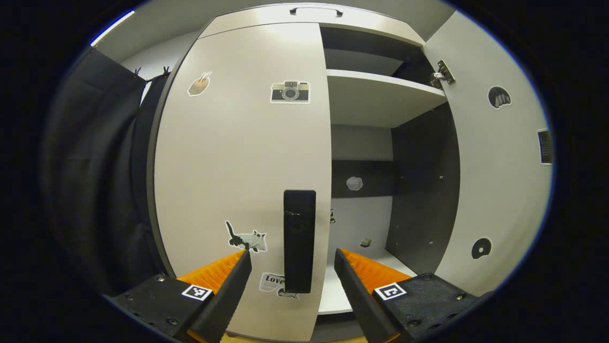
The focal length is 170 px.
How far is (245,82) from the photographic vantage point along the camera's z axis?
0.631 ft

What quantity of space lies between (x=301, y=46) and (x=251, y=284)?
407mm

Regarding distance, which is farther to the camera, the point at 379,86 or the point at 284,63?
the point at 379,86

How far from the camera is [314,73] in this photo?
0.637ft

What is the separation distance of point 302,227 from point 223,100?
0.201m

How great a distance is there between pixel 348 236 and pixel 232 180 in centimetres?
46.5

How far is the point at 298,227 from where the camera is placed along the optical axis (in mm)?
150

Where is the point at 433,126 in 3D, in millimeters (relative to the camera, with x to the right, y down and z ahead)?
(306, -115, 304)

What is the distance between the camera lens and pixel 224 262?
0.109m

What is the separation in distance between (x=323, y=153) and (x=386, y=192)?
43.0cm

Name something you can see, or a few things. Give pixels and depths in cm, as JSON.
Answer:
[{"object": "shelves", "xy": [381, 96], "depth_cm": 28.6}, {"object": "black upright handle", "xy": [299, 241], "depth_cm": 15.0}]

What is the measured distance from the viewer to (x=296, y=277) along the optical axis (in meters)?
0.151

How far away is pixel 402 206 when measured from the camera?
1.487ft

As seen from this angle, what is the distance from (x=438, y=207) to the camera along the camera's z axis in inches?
11.49

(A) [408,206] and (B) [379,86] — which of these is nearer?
(B) [379,86]

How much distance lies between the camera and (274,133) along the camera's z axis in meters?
0.191

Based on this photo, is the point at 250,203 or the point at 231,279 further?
the point at 250,203

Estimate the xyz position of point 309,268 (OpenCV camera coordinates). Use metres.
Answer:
(0.006, 0.113, 0.151)
